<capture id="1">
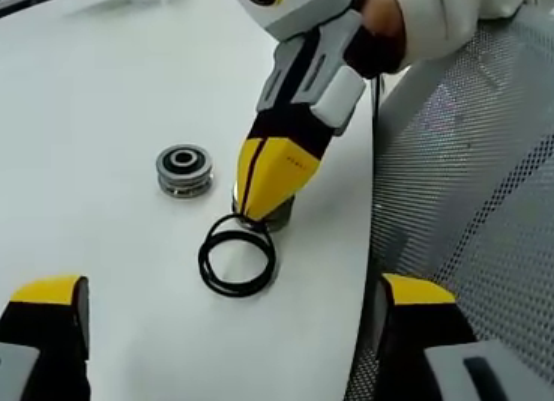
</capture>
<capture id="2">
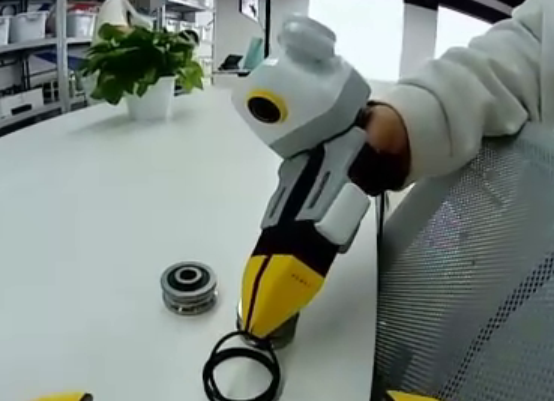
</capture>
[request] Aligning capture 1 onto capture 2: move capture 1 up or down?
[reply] down
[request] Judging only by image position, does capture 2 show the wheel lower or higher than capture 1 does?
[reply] lower
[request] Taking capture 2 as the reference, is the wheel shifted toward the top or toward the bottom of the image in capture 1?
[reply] toward the top
